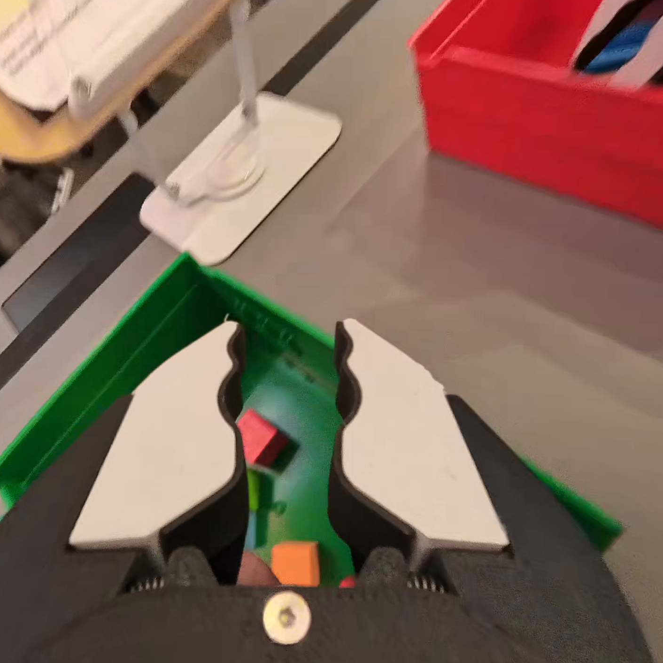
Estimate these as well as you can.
From the camera's point of view, which is nearer: pixel <308, 435> or pixel <1, 410>? pixel <308, 435>
When you look at this picture and think about how far things are from the camera, which would you say is nearer, pixel <277, 503> or pixel <445, 42>? pixel <277, 503>
What's the straight distance from pixel <308, 435> over to pixel <445, 42>? approx. 33.8 cm
Straight-line distance, pixel <1, 410> to pixel <657, 63>? approx. 63.0 cm
Find the distance between pixel <657, 63> and the camera. approx. 27.8 cm
What's the depth of pixel <241, 243> in this frame? approx. 39.9 cm
